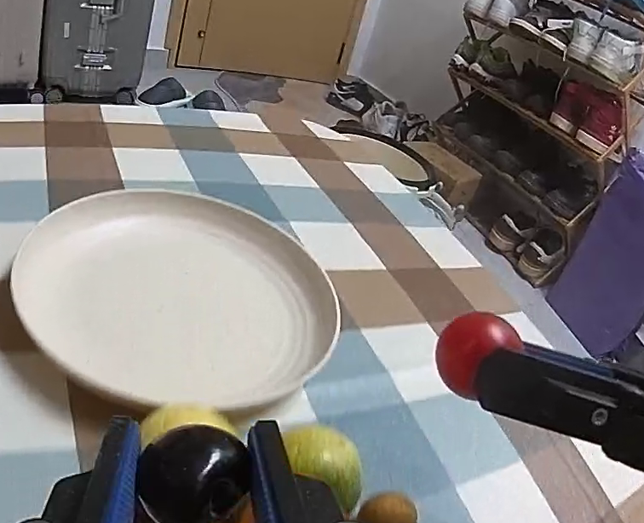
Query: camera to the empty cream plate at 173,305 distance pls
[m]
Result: 0.32
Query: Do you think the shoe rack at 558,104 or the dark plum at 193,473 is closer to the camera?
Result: dark plum
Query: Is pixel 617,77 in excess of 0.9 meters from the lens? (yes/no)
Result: Yes
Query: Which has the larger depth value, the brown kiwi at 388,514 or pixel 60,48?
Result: pixel 60,48
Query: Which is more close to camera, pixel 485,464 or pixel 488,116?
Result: pixel 485,464
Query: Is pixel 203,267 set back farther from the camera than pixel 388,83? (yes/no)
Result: No
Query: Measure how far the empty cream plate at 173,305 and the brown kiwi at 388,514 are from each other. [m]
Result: 0.18
